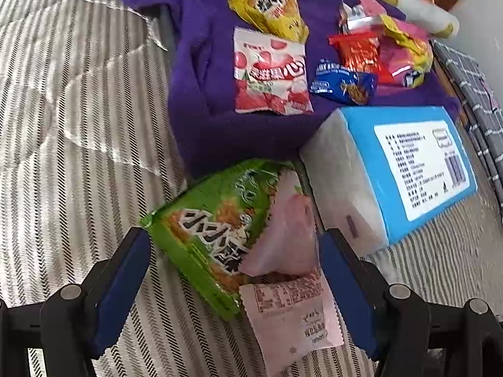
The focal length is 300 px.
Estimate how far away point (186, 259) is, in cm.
14.5
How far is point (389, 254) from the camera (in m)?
0.205
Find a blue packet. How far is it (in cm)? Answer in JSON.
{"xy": [343, 82], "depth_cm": 24.1}
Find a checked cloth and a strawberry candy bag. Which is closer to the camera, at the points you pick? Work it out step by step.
Checked cloth: at (485, 119), depth ≈ 32.6 cm
Strawberry candy bag: at (270, 77), depth ≈ 22.1 cm
Comparison: 22.1 < 32.6
Answer: strawberry candy bag
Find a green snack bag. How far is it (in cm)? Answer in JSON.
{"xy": [211, 226], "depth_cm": 14.5}
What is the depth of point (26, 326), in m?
0.058
